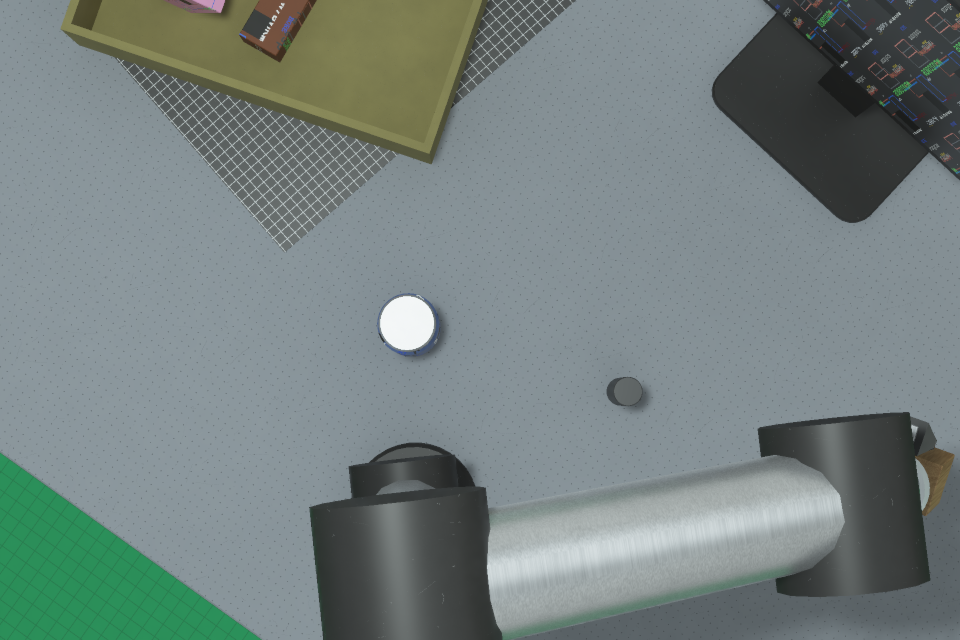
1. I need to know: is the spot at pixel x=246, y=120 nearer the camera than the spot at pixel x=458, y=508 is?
No
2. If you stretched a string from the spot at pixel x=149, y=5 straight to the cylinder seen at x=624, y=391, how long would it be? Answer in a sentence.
The direct distance between the spot at pixel x=149, y=5 and the cylinder seen at x=624, y=391 works out to 0.65 m.
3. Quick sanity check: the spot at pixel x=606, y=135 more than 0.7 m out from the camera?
Yes
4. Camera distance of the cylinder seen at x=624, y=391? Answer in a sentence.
Looking through the camera, the cylinder seen at x=624, y=391 is about 1.60 m away.
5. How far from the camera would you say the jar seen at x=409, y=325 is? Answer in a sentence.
The jar seen at x=409, y=325 appears at a camera distance of 1.59 m.
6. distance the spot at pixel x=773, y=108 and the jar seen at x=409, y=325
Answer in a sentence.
The distance separating the spot at pixel x=773, y=108 and the jar seen at x=409, y=325 is roughly 0.46 m.
